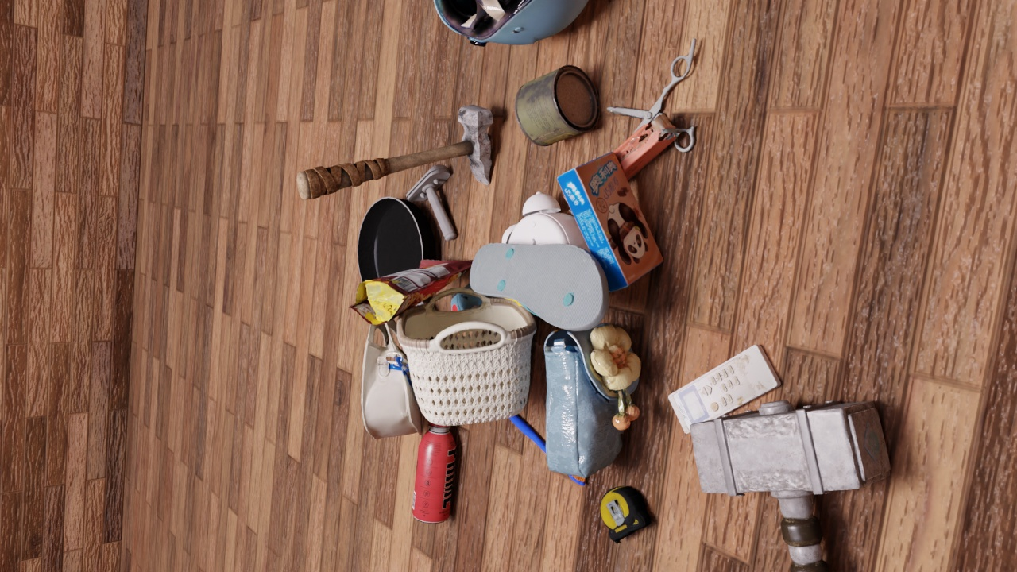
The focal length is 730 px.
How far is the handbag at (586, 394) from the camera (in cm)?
90.7
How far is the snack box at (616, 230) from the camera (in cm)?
87.5
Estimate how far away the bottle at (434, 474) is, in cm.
119.5
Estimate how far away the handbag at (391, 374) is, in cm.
116.7
